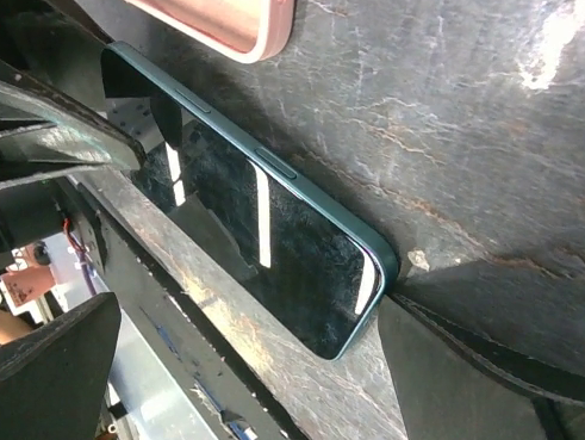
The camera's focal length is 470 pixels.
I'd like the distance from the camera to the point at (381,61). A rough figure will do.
~5 inches

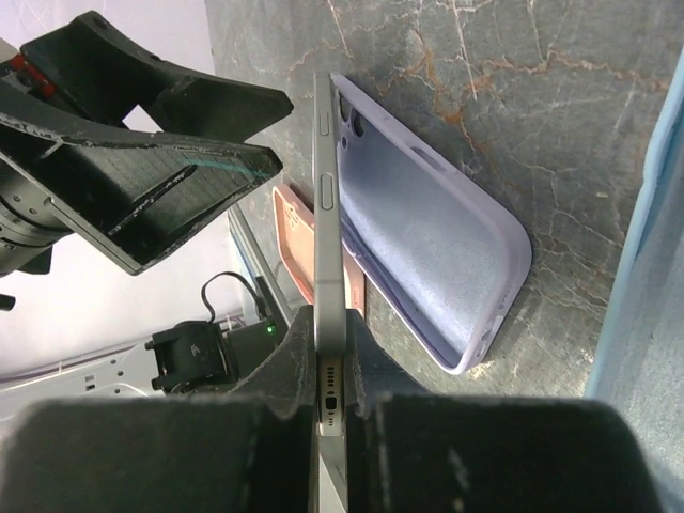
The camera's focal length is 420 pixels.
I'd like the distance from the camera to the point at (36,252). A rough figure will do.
~10 inches

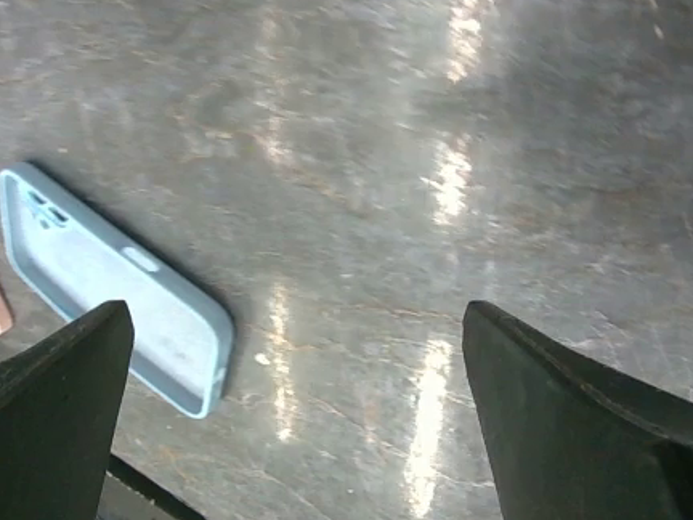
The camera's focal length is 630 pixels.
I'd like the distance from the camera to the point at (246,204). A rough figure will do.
~9 inches

